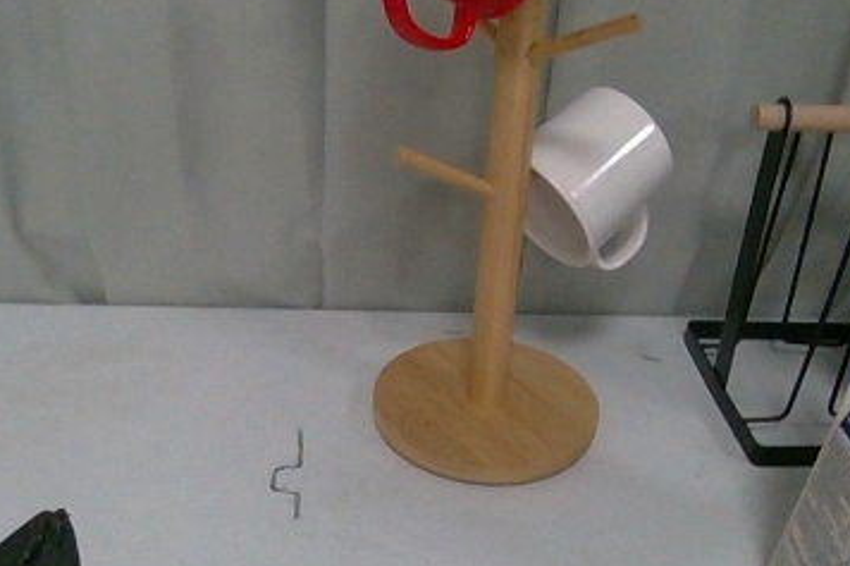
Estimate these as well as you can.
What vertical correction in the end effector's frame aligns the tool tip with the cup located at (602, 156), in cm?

Shift 9.4 centimeters down.

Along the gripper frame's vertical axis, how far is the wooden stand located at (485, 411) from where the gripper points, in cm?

Move 23.7 centimeters down.

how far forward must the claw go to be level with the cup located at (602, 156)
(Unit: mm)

367 millimeters along the approach axis.

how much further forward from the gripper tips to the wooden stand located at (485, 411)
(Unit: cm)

About 35.3 centimeters along the axis.

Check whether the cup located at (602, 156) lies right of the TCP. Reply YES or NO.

YES.

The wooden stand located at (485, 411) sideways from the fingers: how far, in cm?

That's 6.0 centimeters right.

